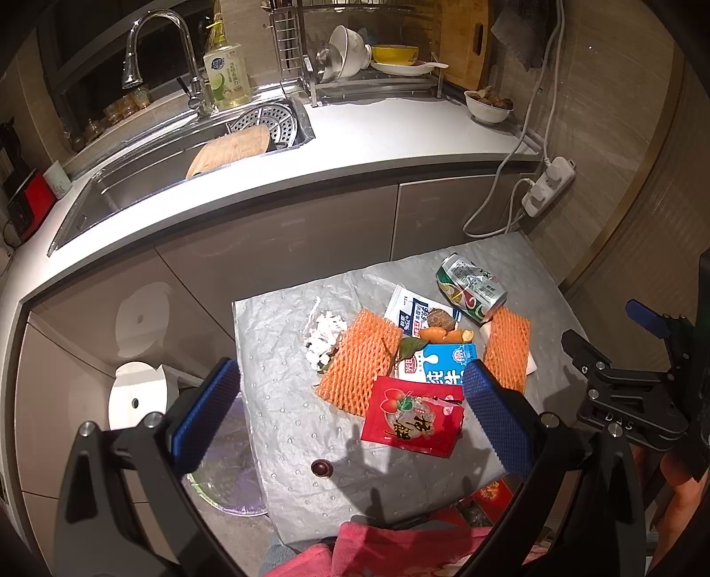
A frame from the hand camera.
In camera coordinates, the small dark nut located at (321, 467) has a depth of 11.3 inches.
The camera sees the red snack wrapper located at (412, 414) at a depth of 11.9 inches.
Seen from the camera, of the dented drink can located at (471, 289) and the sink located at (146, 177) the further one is the sink.
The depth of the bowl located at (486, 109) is 17.3 inches.
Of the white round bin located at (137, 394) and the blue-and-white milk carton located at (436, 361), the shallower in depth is the blue-and-white milk carton.
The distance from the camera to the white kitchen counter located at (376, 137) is 17.2 inches.
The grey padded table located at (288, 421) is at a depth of 13.0 inches.
